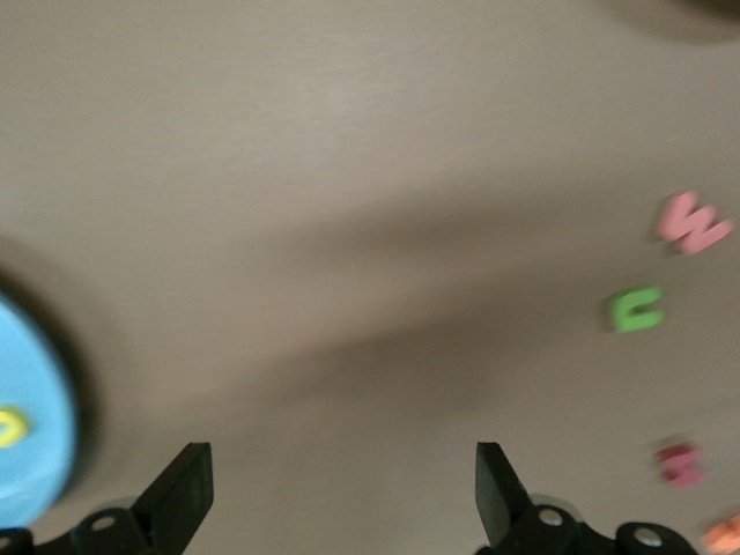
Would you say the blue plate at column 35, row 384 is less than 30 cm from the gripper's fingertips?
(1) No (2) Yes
2
